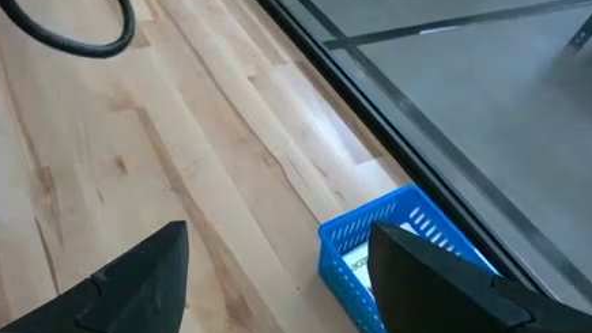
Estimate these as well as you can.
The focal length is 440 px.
Question: Depth reading at point (391,180)? A rough figure will do.
Answer: about 19 in

Question: Tell me how far into the scene point (202,38) sits, measured from the camera. A rough figure will do.
Answer: about 22 in

Question: As seen in the photo, which lies farther from the camera: point (428,25) or point (53,181)?
Answer: point (428,25)

Question: Depth reading at point (380,200)? A rough figure will do.
Answer: about 15 in

Question: Find the depth of point (449,218). A rough figure will do.
Answer: about 18 in

Question: What's the camera's distance to point (588,161)? A rough figure will do.
Answer: about 81 in

